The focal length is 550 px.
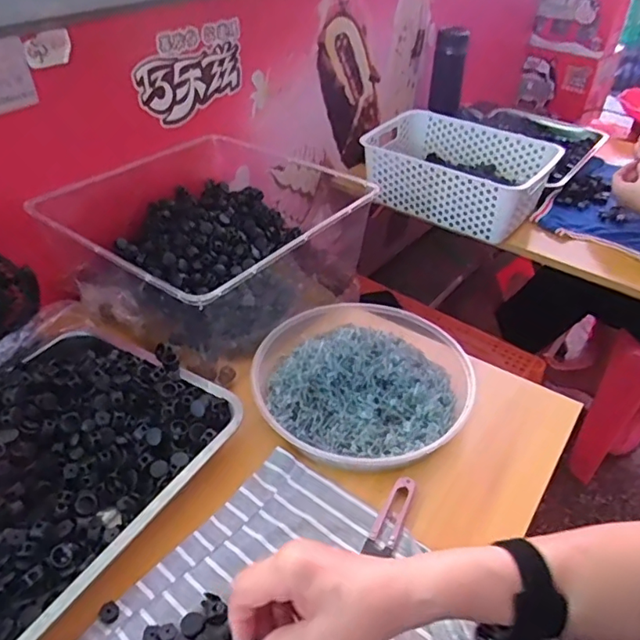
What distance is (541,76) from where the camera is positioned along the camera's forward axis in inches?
66.90

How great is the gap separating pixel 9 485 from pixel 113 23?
1.624ft

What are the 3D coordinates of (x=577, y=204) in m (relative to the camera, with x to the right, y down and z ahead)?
(0.475, -0.213, 1.016)

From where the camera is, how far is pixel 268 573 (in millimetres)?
339

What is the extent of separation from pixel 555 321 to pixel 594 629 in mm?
888

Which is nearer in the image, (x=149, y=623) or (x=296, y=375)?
(x=149, y=623)

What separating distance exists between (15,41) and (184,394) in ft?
1.262

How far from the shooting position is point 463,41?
3.721ft

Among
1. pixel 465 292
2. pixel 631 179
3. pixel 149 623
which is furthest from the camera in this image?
pixel 465 292

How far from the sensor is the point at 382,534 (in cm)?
46.7

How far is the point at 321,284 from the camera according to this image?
71.8 cm

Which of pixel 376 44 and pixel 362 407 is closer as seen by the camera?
pixel 362 407

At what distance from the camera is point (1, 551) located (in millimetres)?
425

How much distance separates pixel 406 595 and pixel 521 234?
2.309ft

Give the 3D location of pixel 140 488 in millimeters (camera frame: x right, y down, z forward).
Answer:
(-157, 148, 481)

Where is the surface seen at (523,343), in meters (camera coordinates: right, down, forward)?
(0.469, 0.056, 1.260)

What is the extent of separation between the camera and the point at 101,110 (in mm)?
655

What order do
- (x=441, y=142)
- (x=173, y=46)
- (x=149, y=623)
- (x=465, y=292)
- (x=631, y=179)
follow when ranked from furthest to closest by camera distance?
(x=465, y=292) > (x=441, y=142) > (x=631, y=179) > (x=173, y=46) > (x=149, y=623)

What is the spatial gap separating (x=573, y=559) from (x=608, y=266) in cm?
64.1

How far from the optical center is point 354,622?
32.8 cm

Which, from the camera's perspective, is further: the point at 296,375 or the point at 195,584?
the point at 296,375

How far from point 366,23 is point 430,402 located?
743mm

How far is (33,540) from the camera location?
0.432 metres
